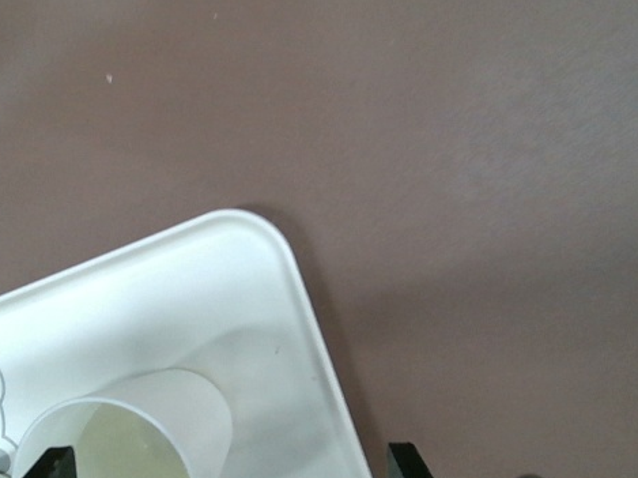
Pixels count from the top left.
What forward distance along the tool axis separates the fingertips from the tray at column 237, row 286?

10.6cm

